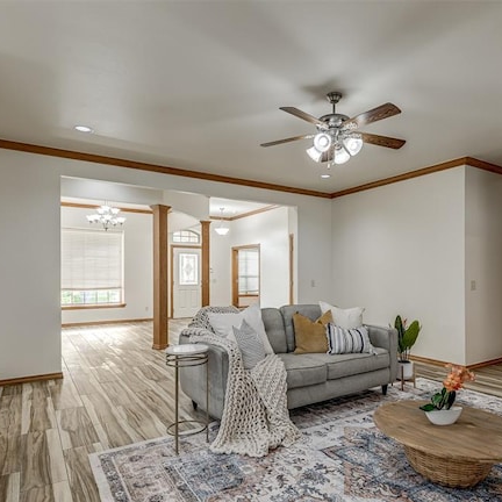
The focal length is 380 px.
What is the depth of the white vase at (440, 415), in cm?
233.0
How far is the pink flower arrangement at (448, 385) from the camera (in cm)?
229.3
